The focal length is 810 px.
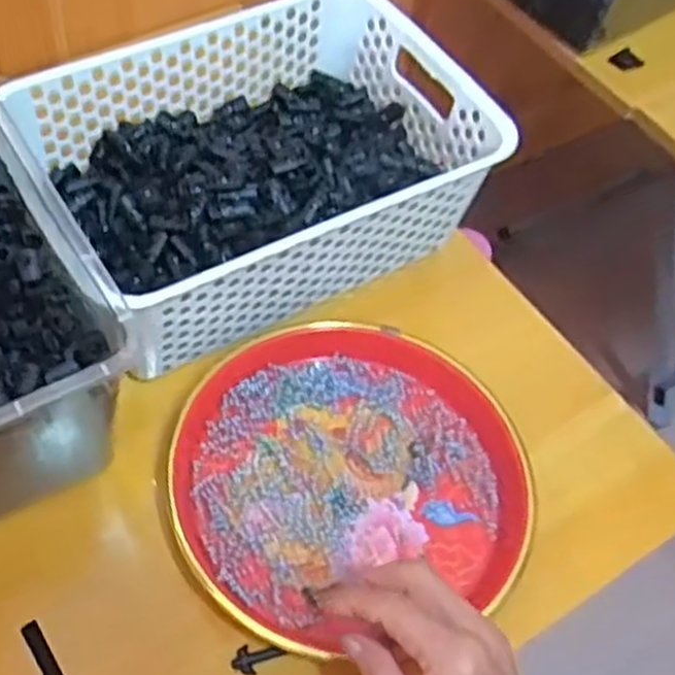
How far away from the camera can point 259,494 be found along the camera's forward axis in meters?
0.51

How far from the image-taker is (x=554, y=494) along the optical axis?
1.945 feet

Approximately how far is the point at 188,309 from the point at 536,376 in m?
0.27

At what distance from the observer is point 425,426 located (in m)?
0.55

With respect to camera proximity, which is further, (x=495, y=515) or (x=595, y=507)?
(x=595, y=507)

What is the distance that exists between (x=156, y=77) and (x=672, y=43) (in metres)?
0.51

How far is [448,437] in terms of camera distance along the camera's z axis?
549 mm

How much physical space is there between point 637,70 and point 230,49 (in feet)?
1.35

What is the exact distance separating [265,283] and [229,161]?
11.0cm

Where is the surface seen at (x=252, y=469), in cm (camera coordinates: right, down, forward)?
(-5.5, 8.5, 51.5)

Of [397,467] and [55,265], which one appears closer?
[55,265]

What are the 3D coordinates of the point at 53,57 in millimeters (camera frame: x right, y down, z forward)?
(-256, -251, 711)

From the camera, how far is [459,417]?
55.7 centimetres

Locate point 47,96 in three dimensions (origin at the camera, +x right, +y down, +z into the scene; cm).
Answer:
(-19.9, -16.5, 54.3)

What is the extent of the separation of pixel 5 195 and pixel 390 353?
0.27 m

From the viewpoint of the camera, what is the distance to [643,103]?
0.78 m

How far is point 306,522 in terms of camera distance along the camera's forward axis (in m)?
0.50

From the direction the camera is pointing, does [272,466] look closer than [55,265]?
No

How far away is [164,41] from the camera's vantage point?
58.2 centimetres

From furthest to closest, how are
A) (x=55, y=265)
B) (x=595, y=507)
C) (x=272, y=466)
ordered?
(x=595, y=507)
(x=272, y=466)
(x=55, y=265)

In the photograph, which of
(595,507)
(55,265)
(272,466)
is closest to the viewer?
(55,265)

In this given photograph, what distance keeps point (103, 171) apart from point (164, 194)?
7.5 centimetres

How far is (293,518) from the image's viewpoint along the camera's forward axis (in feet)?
1.64
